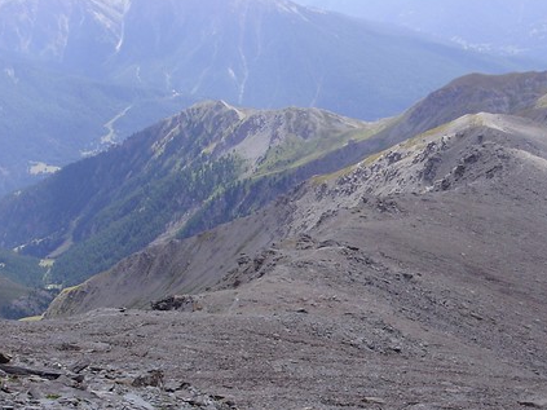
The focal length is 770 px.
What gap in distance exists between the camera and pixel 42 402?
63.4 ft

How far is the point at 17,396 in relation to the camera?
63.9 feet

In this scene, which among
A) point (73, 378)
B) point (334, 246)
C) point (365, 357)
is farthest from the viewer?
point (334, 246)

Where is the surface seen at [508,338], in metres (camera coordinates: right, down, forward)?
(12.25, 6.91, 39.14)

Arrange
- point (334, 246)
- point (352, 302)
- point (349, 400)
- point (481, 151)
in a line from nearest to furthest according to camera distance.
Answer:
point (349, 400) → point (352, 302) → point (334, 246) → point (481, 151)

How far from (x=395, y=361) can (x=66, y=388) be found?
15.1 metres

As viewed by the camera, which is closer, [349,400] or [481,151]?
[349,400]

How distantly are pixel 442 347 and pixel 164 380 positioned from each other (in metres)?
15.0

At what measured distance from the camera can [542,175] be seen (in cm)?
6584

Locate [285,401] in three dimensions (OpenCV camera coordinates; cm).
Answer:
(39, 658, 2541)

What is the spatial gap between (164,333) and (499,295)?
22118mm

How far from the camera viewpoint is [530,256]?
50823 millimetres

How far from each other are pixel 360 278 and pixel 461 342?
6.83 m

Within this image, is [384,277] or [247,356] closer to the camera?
[247,356]

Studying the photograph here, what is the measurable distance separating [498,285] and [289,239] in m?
14.6

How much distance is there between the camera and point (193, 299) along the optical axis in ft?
129

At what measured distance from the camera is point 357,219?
5290 cm

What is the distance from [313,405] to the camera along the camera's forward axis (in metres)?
25.2

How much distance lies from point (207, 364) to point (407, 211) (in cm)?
2873

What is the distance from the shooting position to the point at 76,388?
842 inches

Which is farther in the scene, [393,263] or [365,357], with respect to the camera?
[393,263]

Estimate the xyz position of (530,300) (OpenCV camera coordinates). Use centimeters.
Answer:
(1532, 568, 4490)

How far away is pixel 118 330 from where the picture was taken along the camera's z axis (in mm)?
31545
